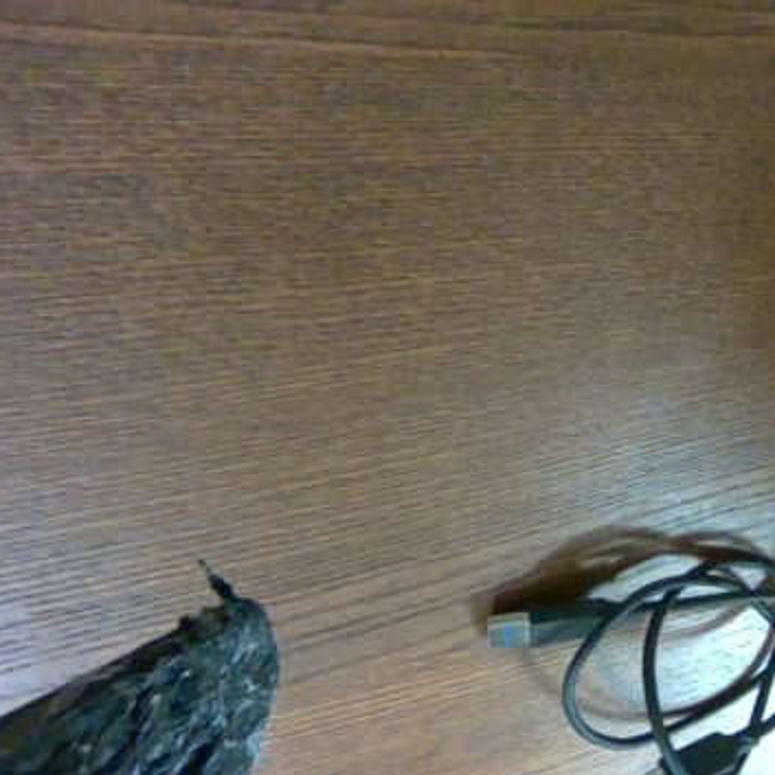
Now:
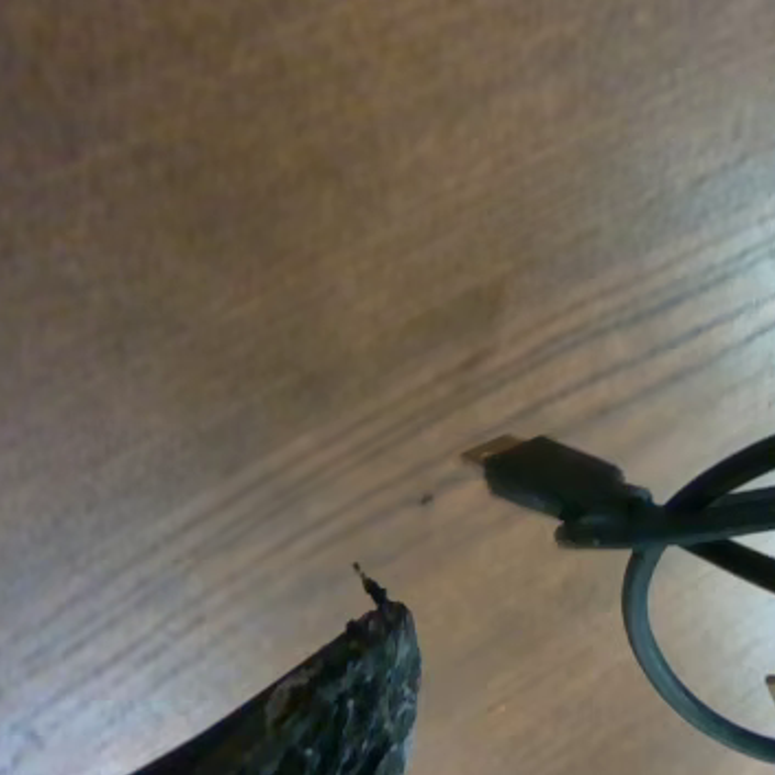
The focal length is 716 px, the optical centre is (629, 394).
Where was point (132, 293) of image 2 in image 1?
[744, 352]
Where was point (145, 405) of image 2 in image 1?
[709, 417]
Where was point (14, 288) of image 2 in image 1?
[698, 329]
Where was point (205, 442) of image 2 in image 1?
[720, 451]
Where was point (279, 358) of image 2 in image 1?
out of view
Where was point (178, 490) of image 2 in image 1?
[691, 476]
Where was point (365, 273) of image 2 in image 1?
out of view
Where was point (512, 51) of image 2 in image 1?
out of view
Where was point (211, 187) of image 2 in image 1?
out of view
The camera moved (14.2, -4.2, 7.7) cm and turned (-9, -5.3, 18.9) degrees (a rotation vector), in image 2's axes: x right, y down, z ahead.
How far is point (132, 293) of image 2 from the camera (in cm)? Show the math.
Match in image 1: (744, 352)
Lens distortion: small
Without the rotation = (744, 352) rotated by (9, 5.3, -18.9) degrees = (776, 189)
Parallax in x = 776 − 132 = 644 px
Pixels from centre = 776 − 629 = 147 px
Depth = (focal length × move right − pixels from centre × move ahead) ÷ parallax = (716 × 14.2 − 147 × 7.7) ÷ 644 = (10167.2 − 1131.9) ÷ 644 = 9035.3 ÷ 644 = 14.0 cm
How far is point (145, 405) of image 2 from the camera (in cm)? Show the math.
Match in image 1: (709, 417)
Lens distortion: small
Without the rotation = (709, 417) rotated by (9, 5.3, -18.9) degrees = (762, 266)
Parallax in x = 762 − 145 = 617 px
Pixels from centre = 762 − 629 = 133 px
Depth = (focal length × move right − pixels from centre × move ahead) ÷ parallax = (716 × 14.2 − 133 × 7.7) ÷ 617 = (10167.2 − 1024.1) ÷ 617 = 9143.1 ÷ 617 = 14.8 cm
